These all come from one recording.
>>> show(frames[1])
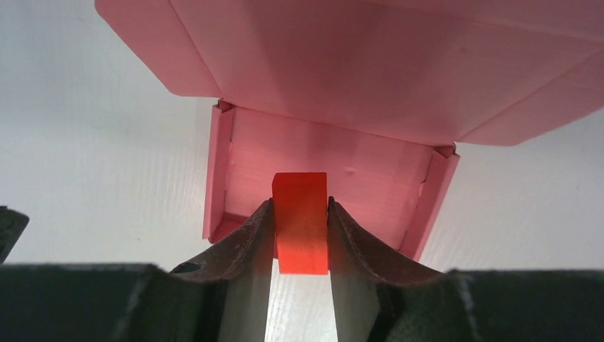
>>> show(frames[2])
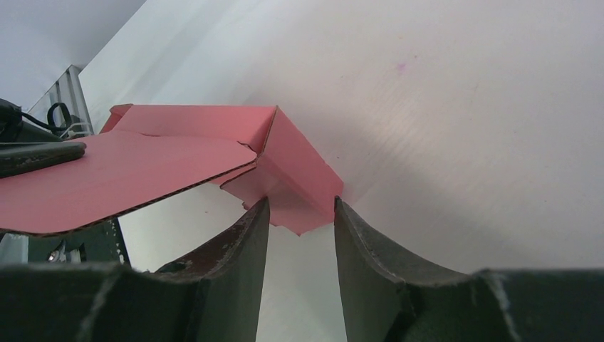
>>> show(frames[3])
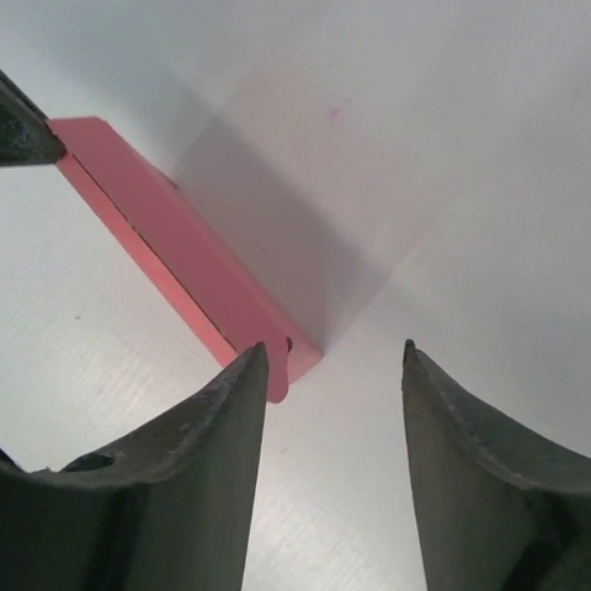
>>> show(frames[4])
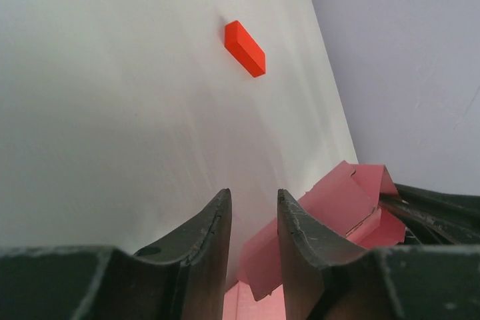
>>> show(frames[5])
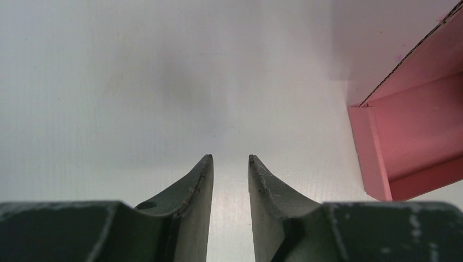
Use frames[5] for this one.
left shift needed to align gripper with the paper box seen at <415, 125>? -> nope
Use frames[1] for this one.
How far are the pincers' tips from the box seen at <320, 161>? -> 0.04 m
